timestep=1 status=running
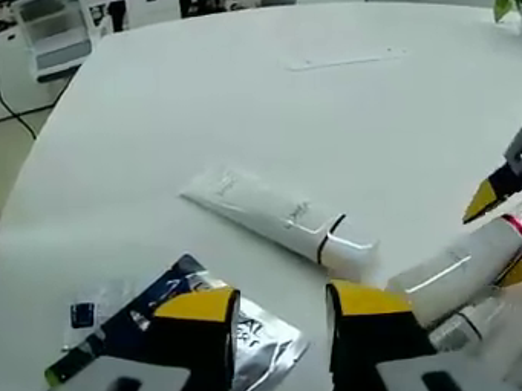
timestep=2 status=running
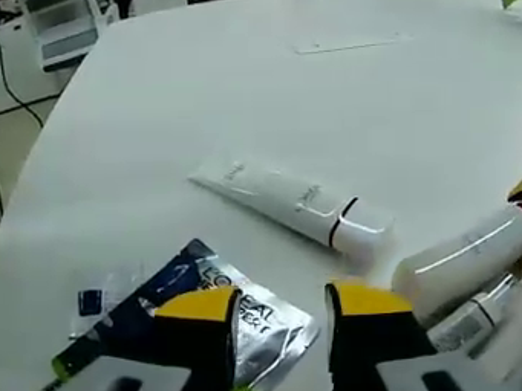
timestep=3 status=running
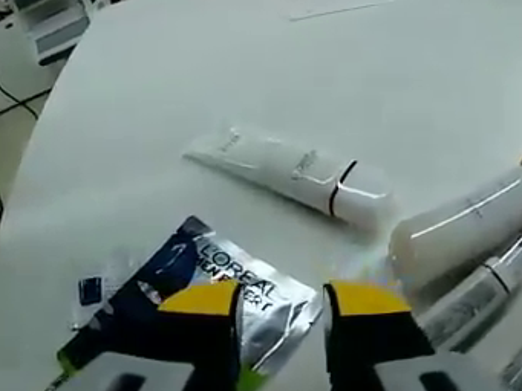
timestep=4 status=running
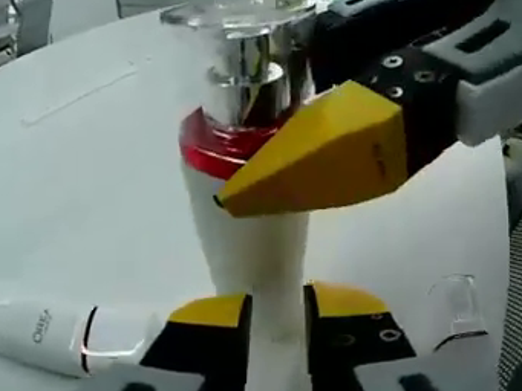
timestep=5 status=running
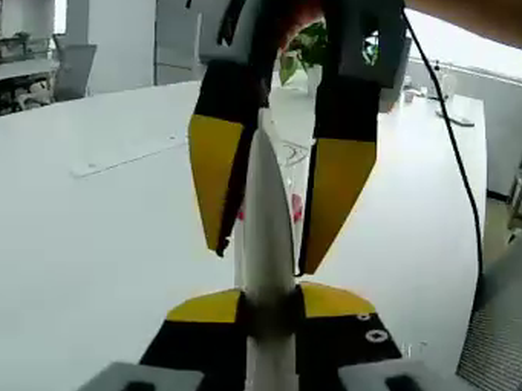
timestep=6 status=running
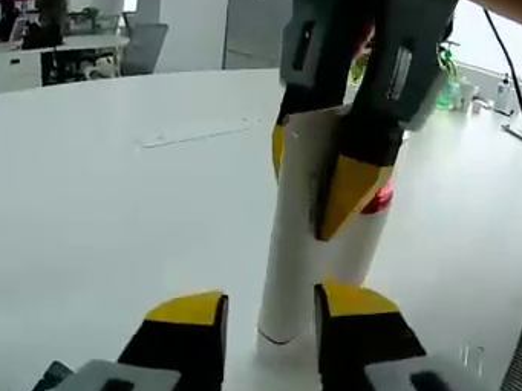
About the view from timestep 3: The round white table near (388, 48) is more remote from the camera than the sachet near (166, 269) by 16 centimetres.
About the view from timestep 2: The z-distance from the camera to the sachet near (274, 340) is 20 centimetres.
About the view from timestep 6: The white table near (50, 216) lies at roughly 33 centimetres from the camera.
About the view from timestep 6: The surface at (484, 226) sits 39 centimetres from the camera.
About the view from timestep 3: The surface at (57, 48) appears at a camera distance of 143 centimetres.
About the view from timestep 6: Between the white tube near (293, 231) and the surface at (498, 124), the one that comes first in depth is the white tube near (293, 231).
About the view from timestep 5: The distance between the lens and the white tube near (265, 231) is 11 centimetres.
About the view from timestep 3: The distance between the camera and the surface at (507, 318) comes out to 15 centimetres.
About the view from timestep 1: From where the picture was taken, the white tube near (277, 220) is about 26 centimetres away.
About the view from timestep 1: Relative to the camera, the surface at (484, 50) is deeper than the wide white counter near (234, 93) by 14 centimetres.
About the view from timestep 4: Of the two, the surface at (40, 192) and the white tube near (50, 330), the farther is the surface at (40, 192).
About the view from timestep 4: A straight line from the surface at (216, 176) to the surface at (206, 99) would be 2 centimetres long.
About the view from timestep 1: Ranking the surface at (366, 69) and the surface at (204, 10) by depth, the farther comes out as the surface at (204, 10).
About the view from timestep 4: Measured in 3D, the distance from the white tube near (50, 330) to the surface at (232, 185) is 15 centimetres.
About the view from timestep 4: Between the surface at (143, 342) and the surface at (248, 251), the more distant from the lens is the surface at (143, 342).
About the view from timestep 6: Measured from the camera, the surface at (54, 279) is 26 centimetres away.
